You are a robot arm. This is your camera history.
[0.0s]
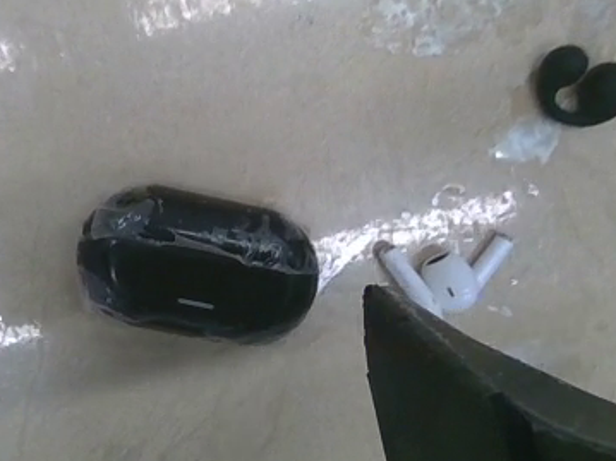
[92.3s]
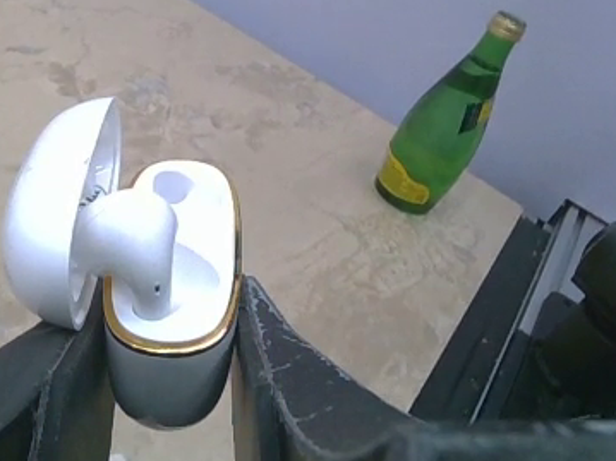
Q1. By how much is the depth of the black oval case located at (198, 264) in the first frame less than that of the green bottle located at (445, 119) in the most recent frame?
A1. 38.4 cm

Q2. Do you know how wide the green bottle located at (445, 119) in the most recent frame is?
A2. Approx. 5.7 cm

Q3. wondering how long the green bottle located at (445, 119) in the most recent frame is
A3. Approx. 18.6 cm

